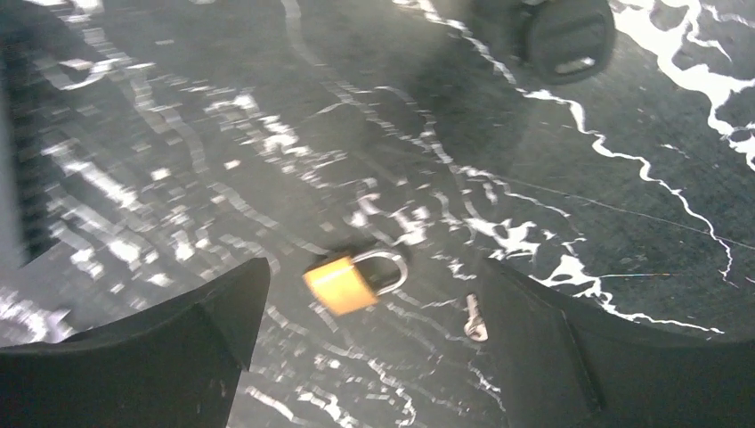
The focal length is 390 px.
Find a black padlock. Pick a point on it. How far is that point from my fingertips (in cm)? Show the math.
Where the fingertips would meet: pixel (357, 263), depth ≈ 14.9 cm
Black padlock: pixel (570, 33), depth ≈ 12.8 cm
Forward = object depth − fingertip depth = 12.8 − 14.9 = -2.1 cm
Right of the fingertips ≈ 7.2 cm
Down from the fingertips ≈ -7.9 cm
Total distance = √(forward² + right² + down²) = √((-2.1)² + 7.2² + (-7.9)²) = 10.9 cm
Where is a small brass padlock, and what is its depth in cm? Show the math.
Location: (342, 290)
Edge pixels: (314, 295), (406, 264)
Span in pixels = √((406 − 314)² + (295 − 264)²) = 97 px
True span ≈ 5.6 cm
Depth = focal length × true span / span in pixels = 390 × 5.6 / 97 = 22.5 cm
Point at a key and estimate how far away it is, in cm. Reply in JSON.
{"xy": [475, 330], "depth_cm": 23.4}
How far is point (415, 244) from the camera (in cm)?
21.0
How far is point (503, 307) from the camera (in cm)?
12.0
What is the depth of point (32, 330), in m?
0.346
